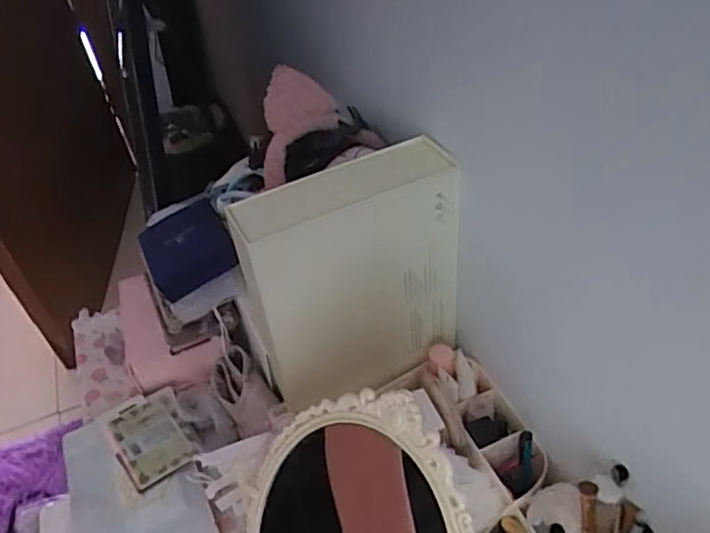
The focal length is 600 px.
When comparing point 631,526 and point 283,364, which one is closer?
point 631,526

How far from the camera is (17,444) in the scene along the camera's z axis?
1.234m

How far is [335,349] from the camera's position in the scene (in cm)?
59.6

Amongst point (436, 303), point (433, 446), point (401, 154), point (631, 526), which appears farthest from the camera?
point (436, 303)

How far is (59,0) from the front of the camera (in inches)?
60.87

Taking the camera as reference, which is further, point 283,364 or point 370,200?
point 283,364

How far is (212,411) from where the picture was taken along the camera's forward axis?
63.3 centimetres

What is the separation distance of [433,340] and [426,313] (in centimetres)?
3.8

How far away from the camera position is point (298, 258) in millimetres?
495

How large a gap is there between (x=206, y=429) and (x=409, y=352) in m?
0.232

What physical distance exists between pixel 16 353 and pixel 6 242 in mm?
778

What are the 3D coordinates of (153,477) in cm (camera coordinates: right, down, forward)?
(-19.4, 20.4, 58.4)

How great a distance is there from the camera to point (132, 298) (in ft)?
2.505

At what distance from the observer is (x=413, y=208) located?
49.0cm

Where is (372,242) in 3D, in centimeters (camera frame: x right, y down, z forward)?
(1.4, -2.0, 49.8)

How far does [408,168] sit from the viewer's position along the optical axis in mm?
482

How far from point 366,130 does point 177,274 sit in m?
0.253

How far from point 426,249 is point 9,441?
44.22 inches

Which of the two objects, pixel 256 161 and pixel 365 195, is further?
pixel 256 161

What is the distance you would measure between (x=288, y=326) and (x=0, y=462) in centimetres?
96.1

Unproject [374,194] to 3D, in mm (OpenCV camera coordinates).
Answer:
(15, -55, 468)

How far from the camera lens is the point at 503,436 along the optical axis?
537 mm

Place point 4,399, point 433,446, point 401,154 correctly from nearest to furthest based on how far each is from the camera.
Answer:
1. point 433,446
2. point 401,154
3. point 4,399
